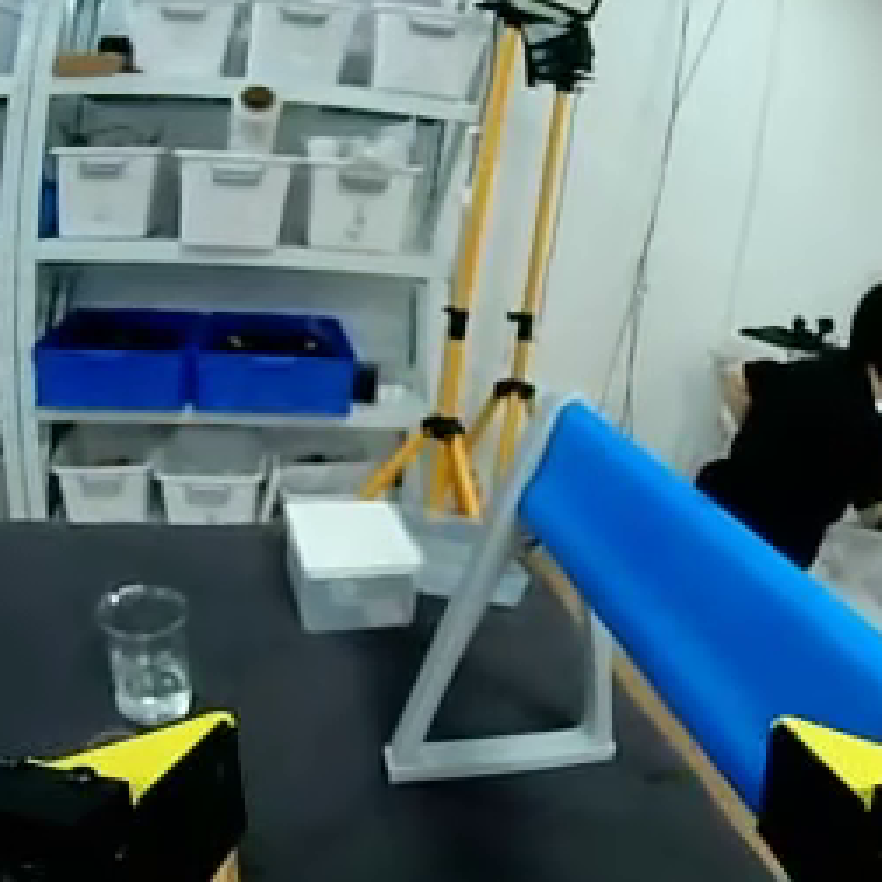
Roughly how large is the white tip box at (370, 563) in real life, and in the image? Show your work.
Real size ≈ 11.3 cm
Opposite edges: (288, 563), (421, 563)
Size in pixels = 421 − 288 = 133 px
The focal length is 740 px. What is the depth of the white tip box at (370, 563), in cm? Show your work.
Distance from the camera = focal length × real size / size in pixels = 740 × 11.3 / 133 = 62.9 cm
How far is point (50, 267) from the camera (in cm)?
181.1
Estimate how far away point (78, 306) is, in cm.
204.8
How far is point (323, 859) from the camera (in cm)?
38.6
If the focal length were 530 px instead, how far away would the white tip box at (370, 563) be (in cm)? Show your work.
Distance from the camera = focal length × real size / size in pixels = 530 × 11.3 / 133 = 45.0 cm
